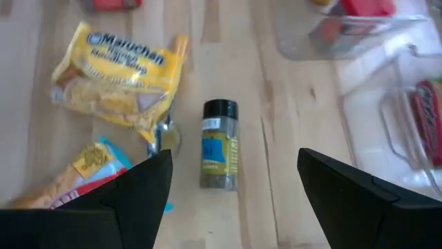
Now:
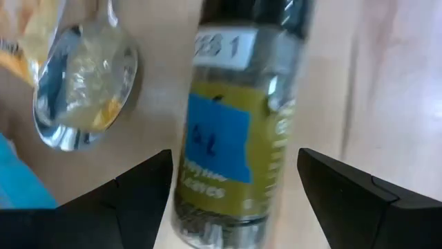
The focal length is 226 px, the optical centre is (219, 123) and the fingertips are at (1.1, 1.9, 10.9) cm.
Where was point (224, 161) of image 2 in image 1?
[216, 156]
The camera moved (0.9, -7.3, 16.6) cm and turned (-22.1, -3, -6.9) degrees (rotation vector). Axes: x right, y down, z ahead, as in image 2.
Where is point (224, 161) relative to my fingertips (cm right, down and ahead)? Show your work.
Same point in image 1: (216, 156)
Lens distortion: small
With the camera's turn undone = (216, 156) rotated by (22.1, 3, 6.9) degrees = (229, 68)
Parallax in y = 68 - 161 = -93 px
Pixels from centre = 68 - 123 = -55 px
Depth = (focal length * move down - pixels from centre * move ahead) / parallax = (226 * (-7.3) - (-55) * 16.6) / (-93) = (-1649.8 - (-913)) / (-93) = -736.8 / (-93) = 7.9 cm
Right of the camera = (x - centre x) * depth / focal length = (224 - 219) * 7.9 / 226 = 0.2 cm
Down from the camera = (y - centre y) * depth / focal length = (161 - 123) * 7.9 / 226 = 1.3 cm
From the fingertips = (right, down, depth) - fingertips = (0.2, 1.3, 7.9) - (1.1, 1.9, 10.9) = (-0.9, -0.6, -3.0) cm
Would closing now pinch that exact spot? maybe
